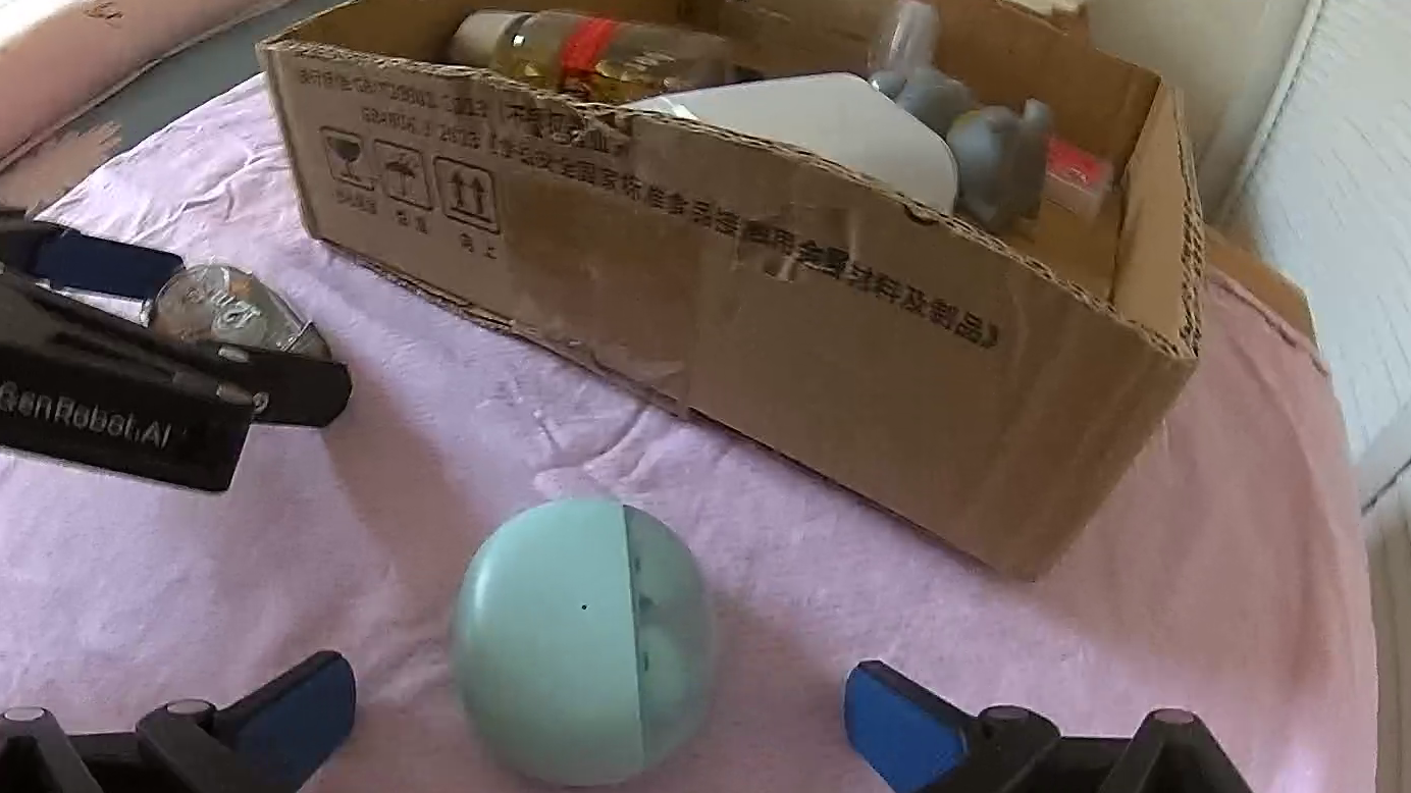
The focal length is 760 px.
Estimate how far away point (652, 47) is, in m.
0.207
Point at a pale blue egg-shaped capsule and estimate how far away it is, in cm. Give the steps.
Pixel: (584, 642)
Edges: (582, 497), (582, 786)
Span in pixels = 786 - 497 = 289 px
Actual span ≈ 5.1 cm
Depth = focal length · actual span / span in pixels = 760 · 5.1 / 289 = 13.4 cm
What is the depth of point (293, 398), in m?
0.176
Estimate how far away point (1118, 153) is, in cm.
26.0
